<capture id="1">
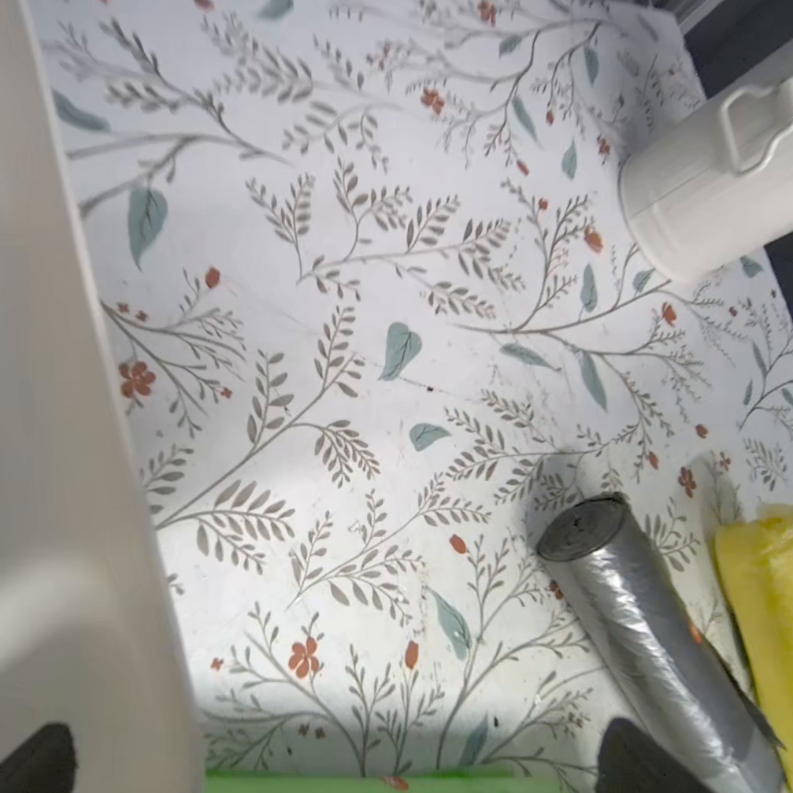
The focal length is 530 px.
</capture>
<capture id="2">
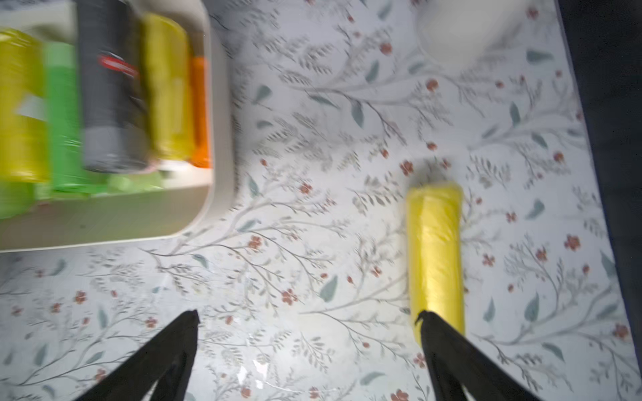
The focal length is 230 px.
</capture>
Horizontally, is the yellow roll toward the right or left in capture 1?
Right

